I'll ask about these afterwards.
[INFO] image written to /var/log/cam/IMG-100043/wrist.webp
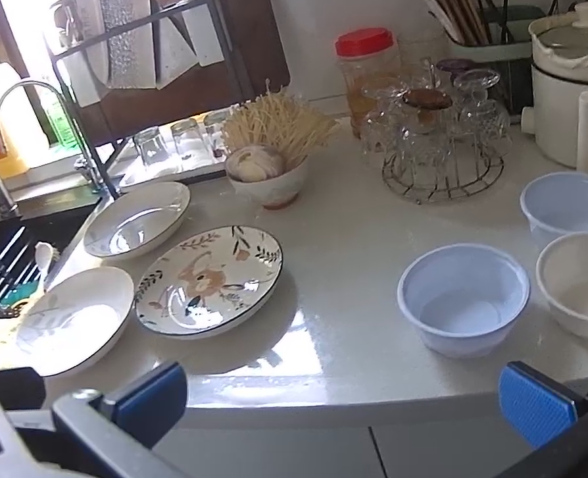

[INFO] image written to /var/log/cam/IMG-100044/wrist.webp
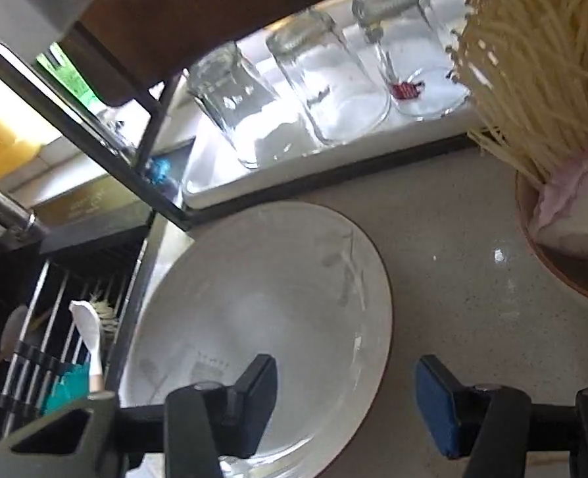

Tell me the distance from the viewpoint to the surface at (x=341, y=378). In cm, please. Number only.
25.7

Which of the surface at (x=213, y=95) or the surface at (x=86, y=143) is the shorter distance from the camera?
surface at (x=86, y=143)

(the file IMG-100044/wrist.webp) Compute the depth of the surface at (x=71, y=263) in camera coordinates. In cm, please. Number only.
56.3

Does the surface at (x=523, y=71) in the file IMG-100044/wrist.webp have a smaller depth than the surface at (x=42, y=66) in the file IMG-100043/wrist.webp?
Yes

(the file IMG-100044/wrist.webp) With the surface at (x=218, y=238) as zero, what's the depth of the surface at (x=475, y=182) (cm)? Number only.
-4.9

